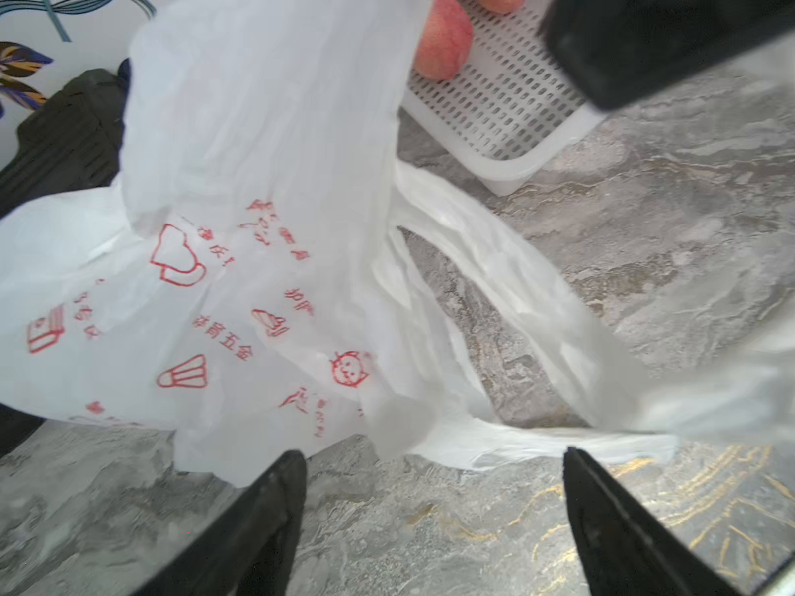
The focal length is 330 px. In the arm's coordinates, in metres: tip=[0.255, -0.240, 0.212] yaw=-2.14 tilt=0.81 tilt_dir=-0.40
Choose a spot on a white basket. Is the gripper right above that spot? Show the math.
White basket: pixel (514, 109)
Where the gripper would land: (476, 426)
Offset right in the image ≈ 0.053 m
Offset up in the image ≈ 0.296 m
Image right, in the arm's axes = (cos(yaw), sin(yaw)) = (cos(-2.14), sin(-2.14)) = (-0.539, -0.842)
Image up, in the arm's axes = (-sin(yaw), cos(yaw)) = (0.842, -0.539)
Move = offset right × image right + offset up × image up = 0.053 × (-0.539, -0.842) + 0.296 × (0.842, -0.539) = (0.221, -0.204) m
Target = tip + move = (0.255, -0.240) + (0.221, -0.204) = (0.476, -0.444) m
Distance to move = √(0.221² + (-0.204)²) = 0.301 m
Lined up (within 0.02 m)? 0.301 ≥ 0.02, so no
